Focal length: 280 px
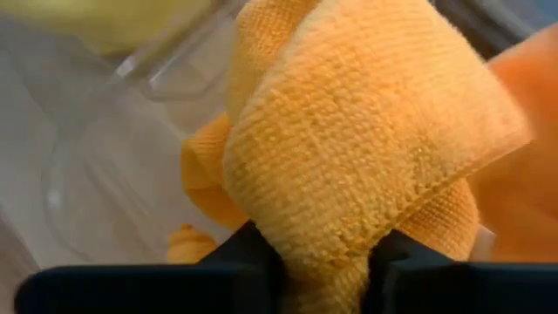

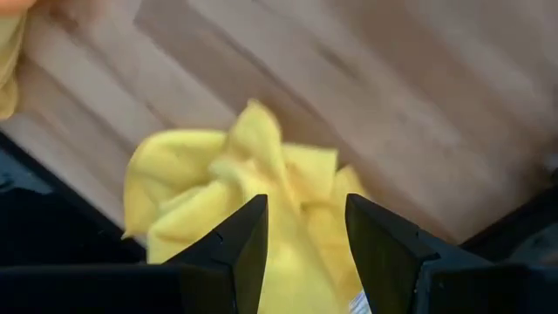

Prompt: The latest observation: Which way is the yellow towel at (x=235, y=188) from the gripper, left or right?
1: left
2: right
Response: 1

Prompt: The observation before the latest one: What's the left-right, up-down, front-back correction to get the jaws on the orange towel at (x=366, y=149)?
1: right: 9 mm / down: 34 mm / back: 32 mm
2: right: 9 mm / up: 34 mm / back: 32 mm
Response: 2

